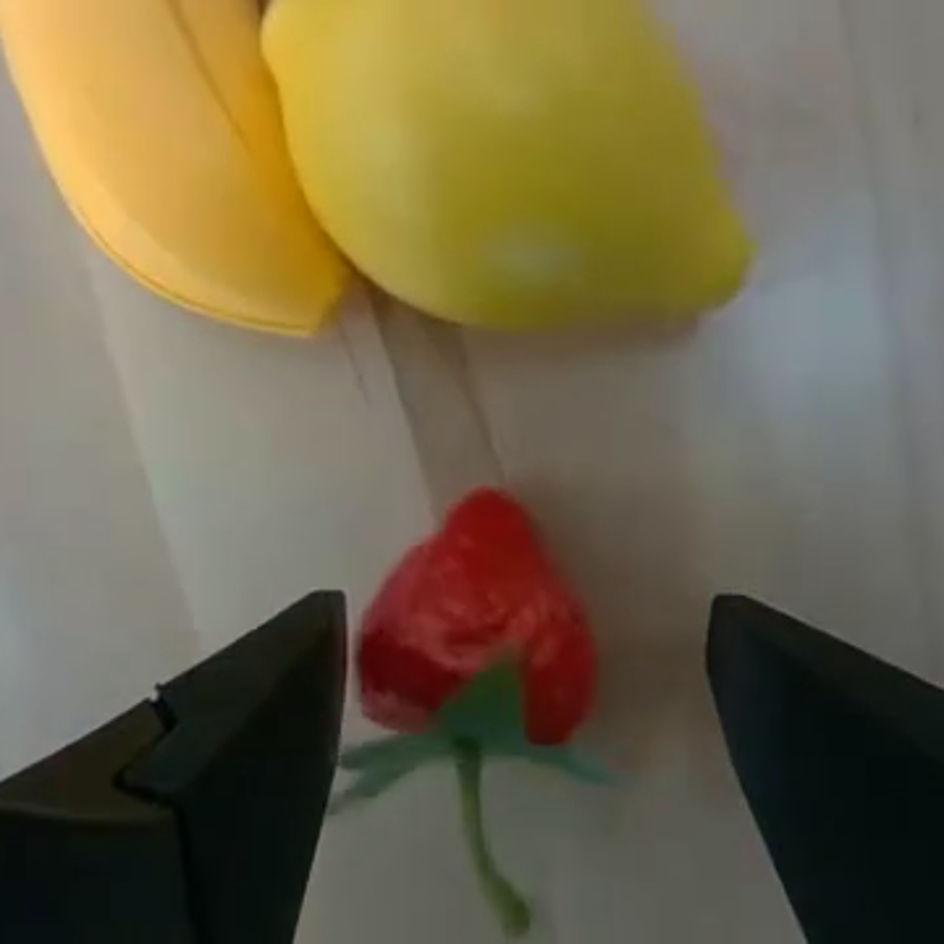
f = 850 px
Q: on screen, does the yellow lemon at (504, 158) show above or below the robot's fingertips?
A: Above.
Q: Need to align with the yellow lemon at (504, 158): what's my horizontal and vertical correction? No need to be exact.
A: Left 5 millimeters and up 57 millimeters.
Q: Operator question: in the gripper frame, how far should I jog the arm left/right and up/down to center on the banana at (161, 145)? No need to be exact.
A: Left 46 millimeters and up 59 millimeters.
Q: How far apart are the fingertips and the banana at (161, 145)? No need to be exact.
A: 76 millimeters.
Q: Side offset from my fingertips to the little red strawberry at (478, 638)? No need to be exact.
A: Left 7 millimeters.
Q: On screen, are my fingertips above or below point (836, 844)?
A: Above.
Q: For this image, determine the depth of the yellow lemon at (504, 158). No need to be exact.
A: 90 millimeters.
